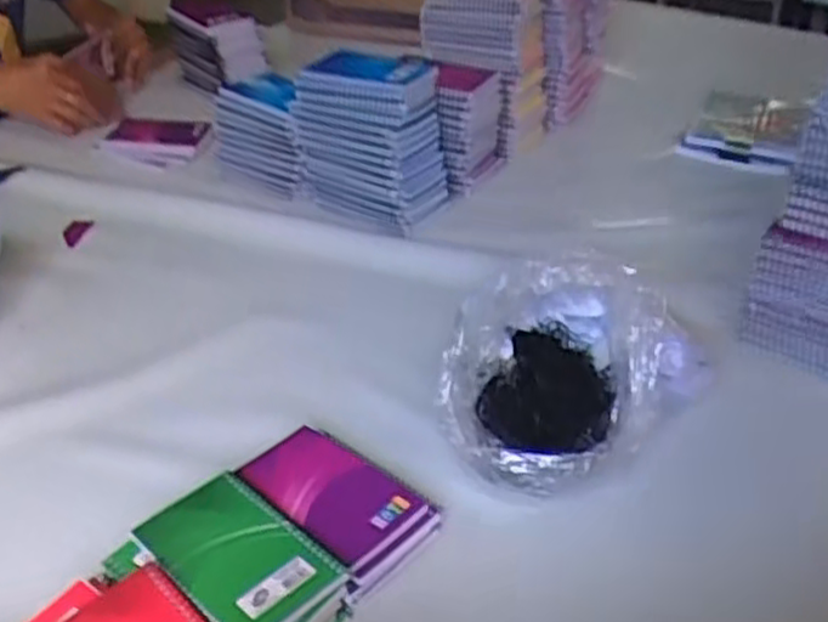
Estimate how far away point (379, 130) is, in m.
0.94
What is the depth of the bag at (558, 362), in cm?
65.5
